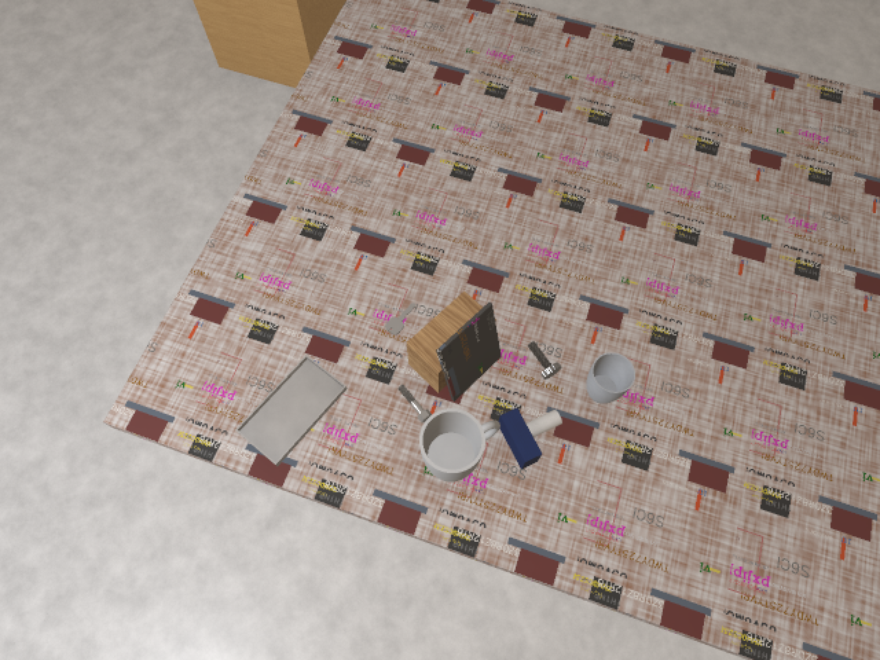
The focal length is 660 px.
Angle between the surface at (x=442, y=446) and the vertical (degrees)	89
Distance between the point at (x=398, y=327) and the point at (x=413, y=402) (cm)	11.4
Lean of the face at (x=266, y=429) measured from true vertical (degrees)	90
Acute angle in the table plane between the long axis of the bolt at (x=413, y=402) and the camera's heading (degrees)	39
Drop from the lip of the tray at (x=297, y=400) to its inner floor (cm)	0.9
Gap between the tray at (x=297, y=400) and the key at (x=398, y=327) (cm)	9.9
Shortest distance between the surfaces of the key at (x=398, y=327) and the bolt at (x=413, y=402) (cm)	7.7
